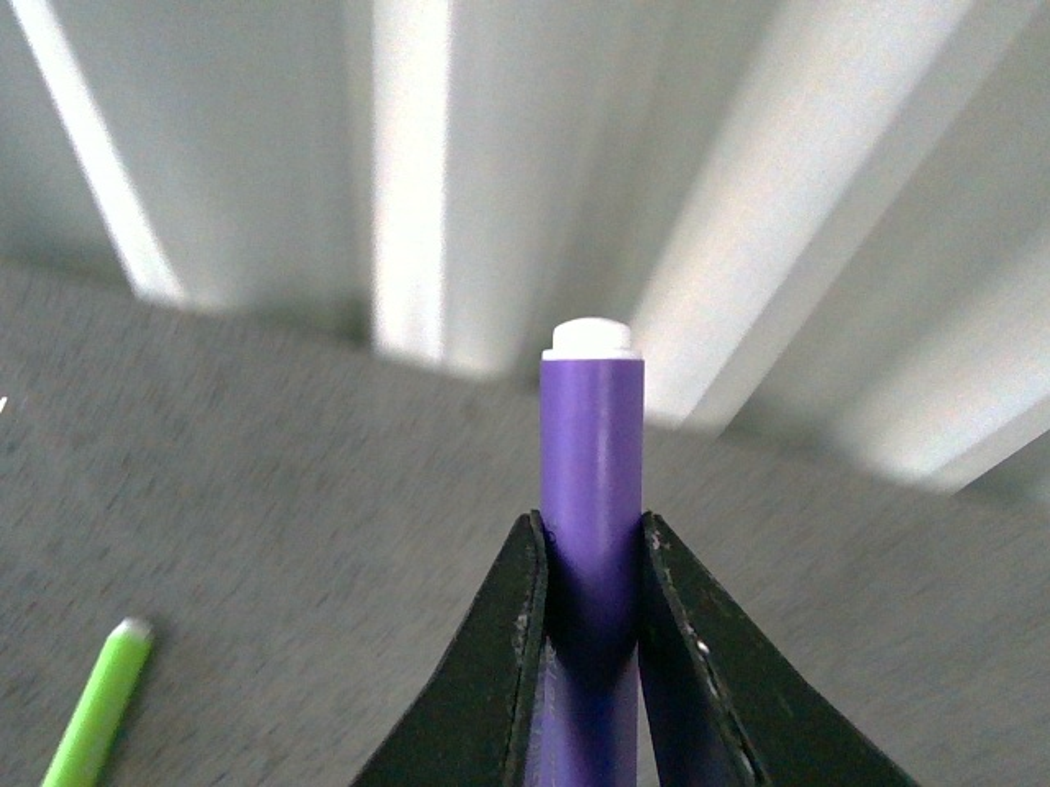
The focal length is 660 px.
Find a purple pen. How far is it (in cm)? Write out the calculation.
Location: (593, 376)
Edges: (552, 552), (637, 554)
Apparent size = √((637 − 552)² + (554 − 552)²) = 85 px
True size ≈ 1.2 cm
Distance = focal length × true size ÷ apparent size = 660 × 1.2 ÷ 85 = 9.3 cm
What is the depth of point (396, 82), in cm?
25.6
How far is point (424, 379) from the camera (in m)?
0.387
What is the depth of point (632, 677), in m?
0.091
